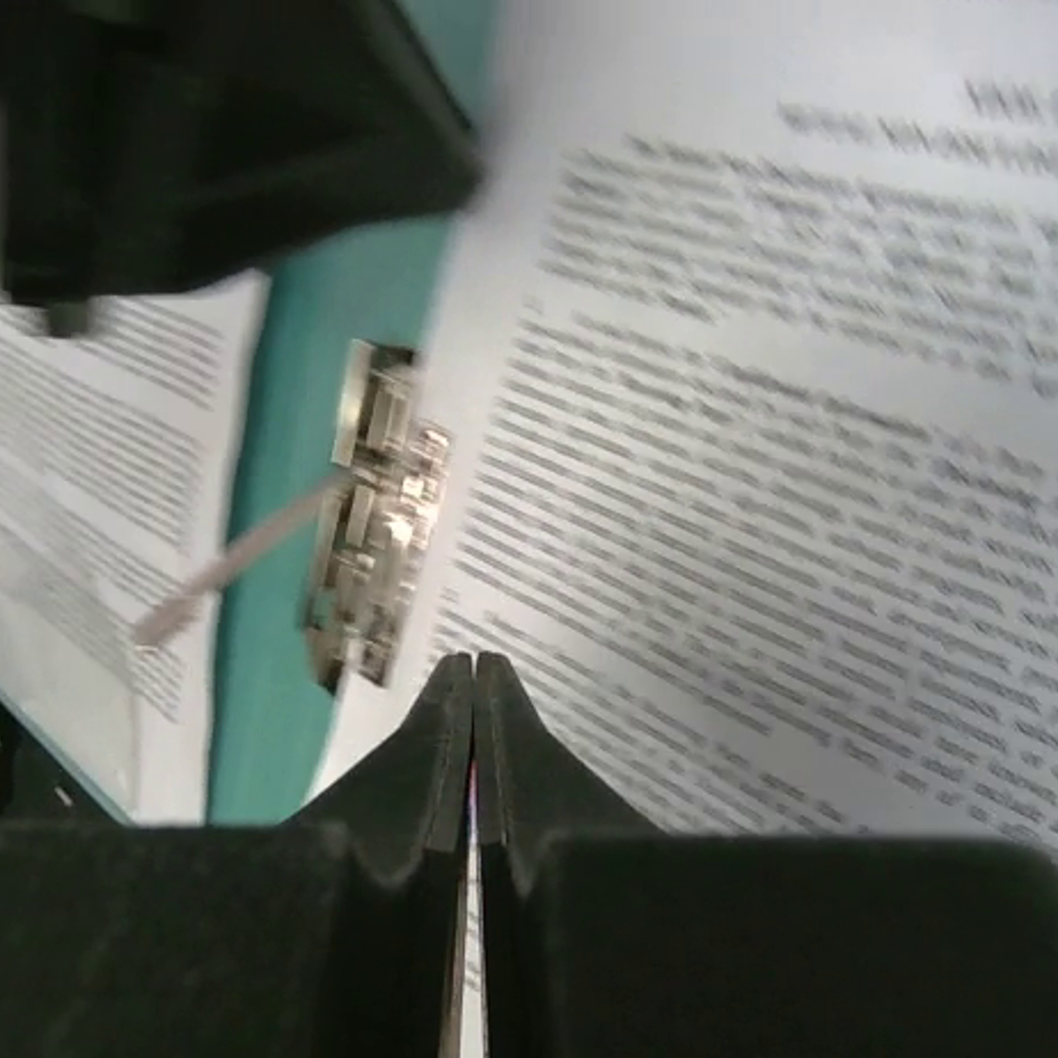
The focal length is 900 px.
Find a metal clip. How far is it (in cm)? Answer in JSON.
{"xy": [379, 520], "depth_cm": 22.9}
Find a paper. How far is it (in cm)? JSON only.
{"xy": [820, 383], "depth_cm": 15.8}
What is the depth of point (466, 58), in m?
0.194
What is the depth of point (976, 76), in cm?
13.8
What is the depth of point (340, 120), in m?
0.155
